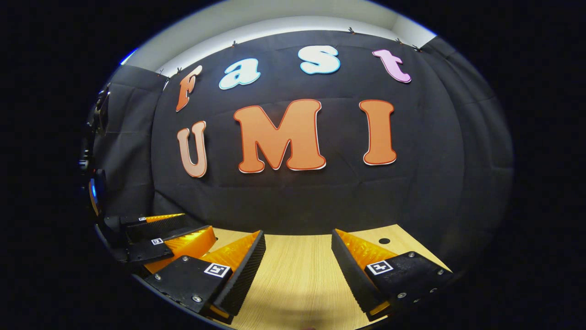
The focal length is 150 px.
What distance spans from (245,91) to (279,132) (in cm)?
28.2

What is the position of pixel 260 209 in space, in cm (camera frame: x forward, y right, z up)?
(62.5, -15.1, -20.3)

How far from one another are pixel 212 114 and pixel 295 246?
77.3 cm

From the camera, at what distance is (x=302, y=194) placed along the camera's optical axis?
579 mm

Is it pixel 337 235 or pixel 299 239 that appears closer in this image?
pixel 337 235

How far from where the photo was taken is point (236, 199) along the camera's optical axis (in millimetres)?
628

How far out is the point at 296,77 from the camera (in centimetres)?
50.0

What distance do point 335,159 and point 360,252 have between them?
46.6cm

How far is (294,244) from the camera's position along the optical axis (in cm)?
57.4

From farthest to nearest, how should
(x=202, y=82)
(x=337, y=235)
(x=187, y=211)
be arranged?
(x=187, y=211)
(x=202, y=82)
(x=337, y=235)

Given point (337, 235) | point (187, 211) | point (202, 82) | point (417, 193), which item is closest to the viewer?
point (337, 235)

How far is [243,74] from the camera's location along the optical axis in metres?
0.533

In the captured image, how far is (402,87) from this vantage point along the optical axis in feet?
1.419

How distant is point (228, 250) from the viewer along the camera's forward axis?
9.9cm

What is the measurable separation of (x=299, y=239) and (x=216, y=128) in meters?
0.687

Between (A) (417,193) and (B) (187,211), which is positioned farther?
(B) (187,211)

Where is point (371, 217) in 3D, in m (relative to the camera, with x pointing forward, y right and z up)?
(0.571, 0.353, -0.249)

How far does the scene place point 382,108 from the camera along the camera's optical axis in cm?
47.3

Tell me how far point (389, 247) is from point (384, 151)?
44.5cm

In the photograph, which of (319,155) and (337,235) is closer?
(337,235)

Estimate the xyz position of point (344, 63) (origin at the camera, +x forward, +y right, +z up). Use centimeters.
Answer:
(45.6, 22.2, 52.6)

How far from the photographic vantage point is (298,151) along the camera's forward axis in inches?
21.16

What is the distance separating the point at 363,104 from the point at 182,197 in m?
1.048
